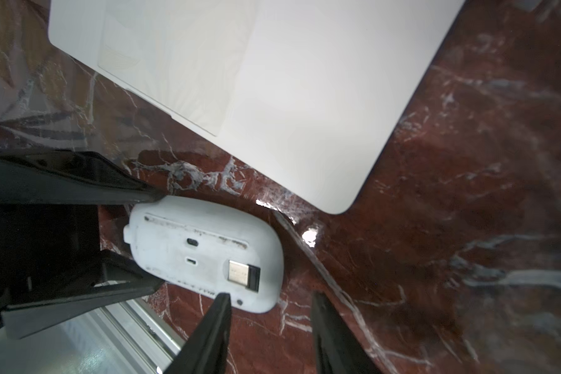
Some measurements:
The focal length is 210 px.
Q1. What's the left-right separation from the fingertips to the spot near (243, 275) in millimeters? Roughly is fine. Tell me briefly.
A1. Around 15 millimeters left.

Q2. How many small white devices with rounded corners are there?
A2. There is one small white device with rounded corners.

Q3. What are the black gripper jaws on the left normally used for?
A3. They are used for gripping and holding objects.

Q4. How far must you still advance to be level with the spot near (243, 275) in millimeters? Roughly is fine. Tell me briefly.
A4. Still 20 millimeters.

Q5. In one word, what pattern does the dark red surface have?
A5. Marbled

